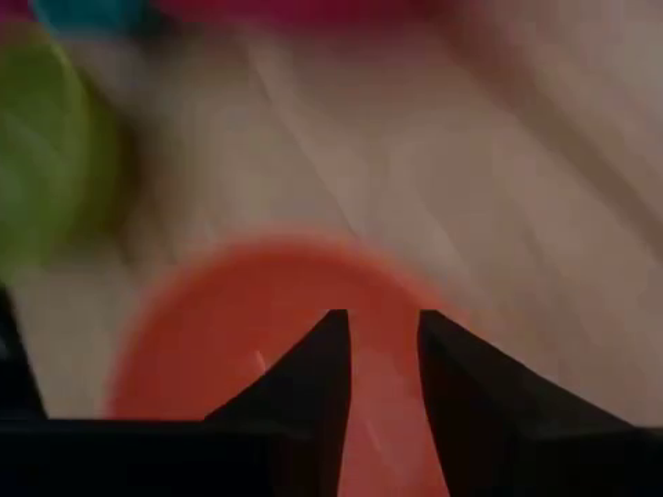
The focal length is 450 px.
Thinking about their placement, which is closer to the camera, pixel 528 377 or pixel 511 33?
pixel 528 377

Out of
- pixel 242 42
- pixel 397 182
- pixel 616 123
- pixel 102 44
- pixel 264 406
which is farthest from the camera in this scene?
pixel 102 44

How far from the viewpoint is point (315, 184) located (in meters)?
0.297

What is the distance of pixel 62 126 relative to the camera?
37.1 cm

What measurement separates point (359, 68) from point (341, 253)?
121mm

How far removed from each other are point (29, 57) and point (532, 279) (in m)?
0.397

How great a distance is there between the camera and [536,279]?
0.237 m

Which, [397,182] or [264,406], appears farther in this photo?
[397,182]

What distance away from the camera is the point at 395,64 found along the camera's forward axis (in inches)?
10.98

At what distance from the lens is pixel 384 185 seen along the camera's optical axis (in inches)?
10.88

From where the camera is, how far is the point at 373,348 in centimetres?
27.0

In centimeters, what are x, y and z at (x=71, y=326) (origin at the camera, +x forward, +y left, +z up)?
(38.6, 22.3, -6.7)

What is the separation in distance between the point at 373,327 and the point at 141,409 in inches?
5.73

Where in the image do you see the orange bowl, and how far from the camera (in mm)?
(270, 332), 286 mm

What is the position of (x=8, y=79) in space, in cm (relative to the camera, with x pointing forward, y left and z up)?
(36.3, 26.0, 13.7)

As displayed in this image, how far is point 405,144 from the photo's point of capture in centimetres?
27.3

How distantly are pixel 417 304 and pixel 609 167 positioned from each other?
123mm

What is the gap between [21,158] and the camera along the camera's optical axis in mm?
379
